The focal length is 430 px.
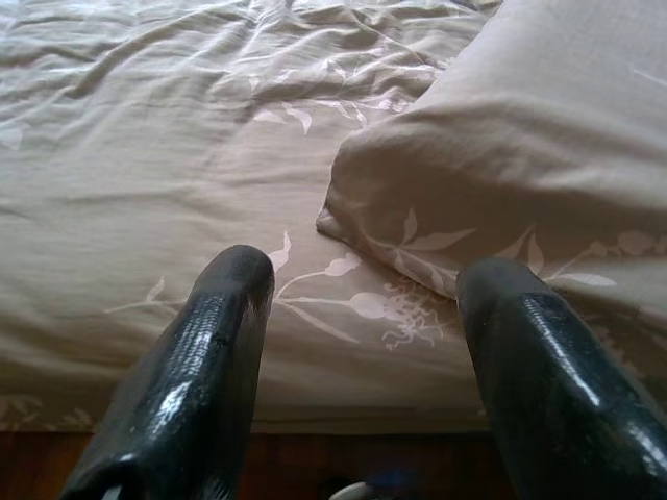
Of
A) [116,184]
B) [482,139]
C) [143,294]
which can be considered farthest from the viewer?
[116,184]

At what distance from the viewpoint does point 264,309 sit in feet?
0.320

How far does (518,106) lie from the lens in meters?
0.276

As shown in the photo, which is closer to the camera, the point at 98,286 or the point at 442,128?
the point at 442,128

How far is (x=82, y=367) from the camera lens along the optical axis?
33.7cm

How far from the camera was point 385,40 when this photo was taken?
481mm

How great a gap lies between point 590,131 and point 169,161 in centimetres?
34.5

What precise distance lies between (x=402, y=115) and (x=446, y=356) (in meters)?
0.182

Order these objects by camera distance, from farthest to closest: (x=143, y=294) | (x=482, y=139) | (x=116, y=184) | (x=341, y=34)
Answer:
(x=341, y=34) → (x=116, y=184) → (x=143, y=294) → (x=482, y=139)

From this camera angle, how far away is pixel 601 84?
282 millimetres

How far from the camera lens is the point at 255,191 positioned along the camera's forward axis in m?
0.384

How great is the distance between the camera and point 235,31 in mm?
488

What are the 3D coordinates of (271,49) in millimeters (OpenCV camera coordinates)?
(-71, -224, 473)

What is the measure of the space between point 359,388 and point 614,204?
219 millimetres

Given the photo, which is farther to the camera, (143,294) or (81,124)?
(81,124)

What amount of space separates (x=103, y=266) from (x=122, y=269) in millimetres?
16

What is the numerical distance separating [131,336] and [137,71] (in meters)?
0.295

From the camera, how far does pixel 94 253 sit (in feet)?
1.156

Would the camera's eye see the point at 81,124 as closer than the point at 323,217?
No

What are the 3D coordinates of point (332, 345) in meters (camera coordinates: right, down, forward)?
(-0.001, 0.074, 0.326)

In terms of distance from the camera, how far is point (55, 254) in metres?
0.352

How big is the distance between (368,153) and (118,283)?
224mm

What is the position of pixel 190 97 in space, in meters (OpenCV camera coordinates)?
(-0.150, -0.157, 0.438)
